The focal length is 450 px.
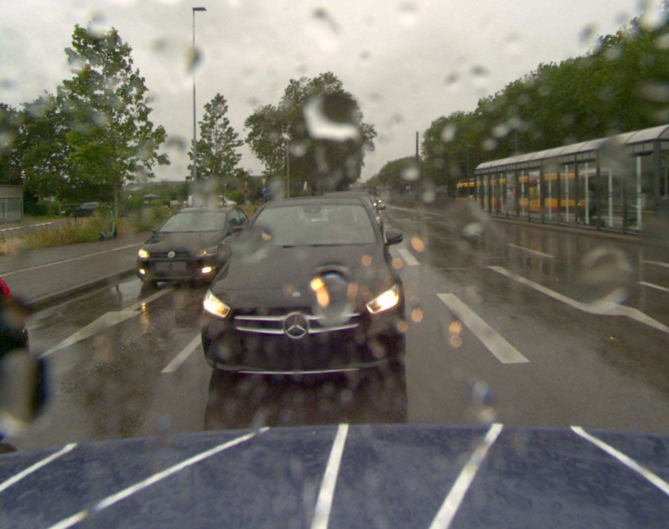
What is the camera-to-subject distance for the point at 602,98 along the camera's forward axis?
3736 centimetres

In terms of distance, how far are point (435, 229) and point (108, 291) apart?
14298mm

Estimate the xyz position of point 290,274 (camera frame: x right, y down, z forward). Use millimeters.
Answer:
(-397, 75, 4206)

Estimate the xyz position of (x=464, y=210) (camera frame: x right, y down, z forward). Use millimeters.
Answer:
(8960, -3737, 30806)

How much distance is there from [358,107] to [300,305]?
2499 inches

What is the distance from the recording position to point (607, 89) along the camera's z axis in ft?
113

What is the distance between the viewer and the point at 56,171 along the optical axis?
6331 centimetres

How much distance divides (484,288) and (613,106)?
42.3 metres

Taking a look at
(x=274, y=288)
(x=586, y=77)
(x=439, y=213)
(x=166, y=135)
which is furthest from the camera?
(x=586, y=77)

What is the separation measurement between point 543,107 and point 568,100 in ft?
15.9

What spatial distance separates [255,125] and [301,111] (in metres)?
12.3

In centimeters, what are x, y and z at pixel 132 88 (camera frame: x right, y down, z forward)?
(-843, -733, 1834)

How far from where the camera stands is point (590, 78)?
40447 mm

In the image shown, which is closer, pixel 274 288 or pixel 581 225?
pixel 274 288

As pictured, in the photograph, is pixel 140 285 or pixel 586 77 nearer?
pixel 140 285

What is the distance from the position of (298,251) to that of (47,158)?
61693 millimetres

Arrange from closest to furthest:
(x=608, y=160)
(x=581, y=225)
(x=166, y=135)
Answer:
(x=608, y=160), (x=581, y=225), (x=166, y=135)

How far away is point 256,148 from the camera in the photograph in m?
59.4

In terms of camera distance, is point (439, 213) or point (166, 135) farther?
point (439, 213)

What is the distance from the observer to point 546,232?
54.8 ft

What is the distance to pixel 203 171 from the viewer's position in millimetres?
29325

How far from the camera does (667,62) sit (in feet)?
99.5

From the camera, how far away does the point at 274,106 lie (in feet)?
214
